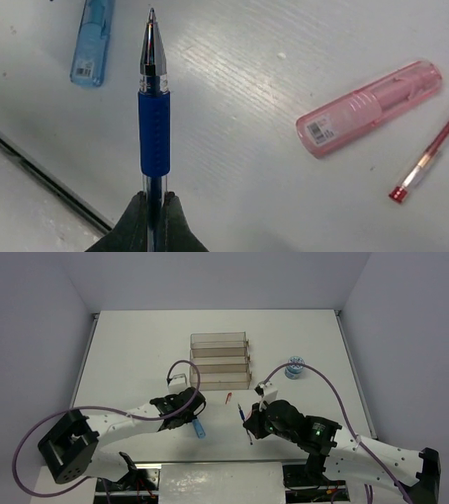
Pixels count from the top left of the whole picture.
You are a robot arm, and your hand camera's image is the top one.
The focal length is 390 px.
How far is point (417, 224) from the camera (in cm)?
22.8
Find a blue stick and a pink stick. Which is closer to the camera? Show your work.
Blue stick: at (92, 44), depth ≈ 29.9 cm
Pink stick: at (369, 107), depth ≈ 23.0 cm
Depths: 23.0 < 29.9
Closer to the camera: pink stick
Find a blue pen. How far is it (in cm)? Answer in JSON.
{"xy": [154, 109], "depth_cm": 12.4}
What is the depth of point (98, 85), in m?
0.305
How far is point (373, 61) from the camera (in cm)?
23.9
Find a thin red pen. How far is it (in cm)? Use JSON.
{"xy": [435, 146], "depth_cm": 22.4}
